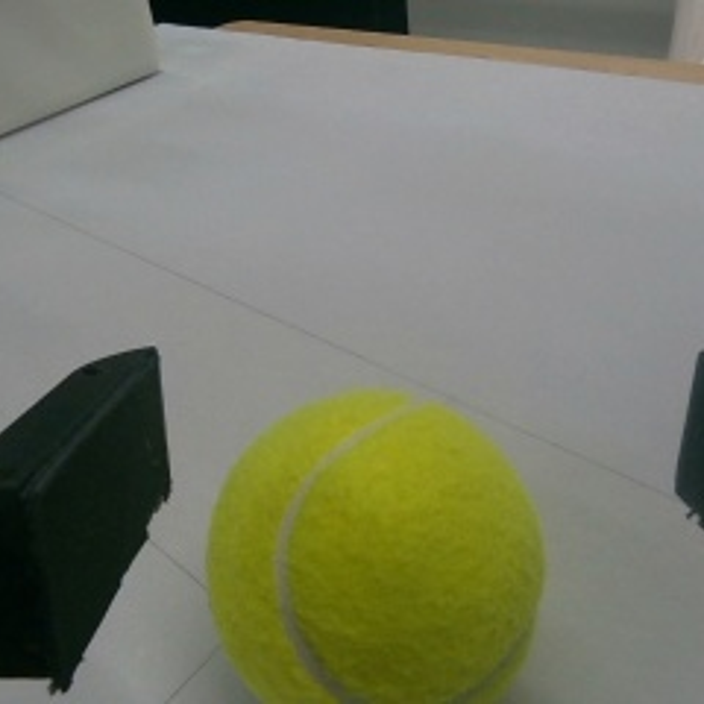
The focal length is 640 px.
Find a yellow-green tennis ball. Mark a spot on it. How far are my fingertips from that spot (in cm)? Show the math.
Where the fingertips would meet: pixel (413, 388), depth: about 11.2 cm
Yellow-green tennis ball: pixel (379, 558), depth: about 10.8 cm
Ahead = object depth - fingertip depth = 10.8 - 11.2 = -0.4 cm
Right of the fingertips: about -0.6 cm
Down from the fingertips: about 2.9 cm
Total distance = sqrt(ahead^2 + right^2 + down^2) = sqrt((-0.4)^2 + (-0.6)^2 + 2.9^2) = 3.0 cm
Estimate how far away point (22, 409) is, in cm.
22.8
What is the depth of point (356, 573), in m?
0.109
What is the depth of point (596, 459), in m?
0.184
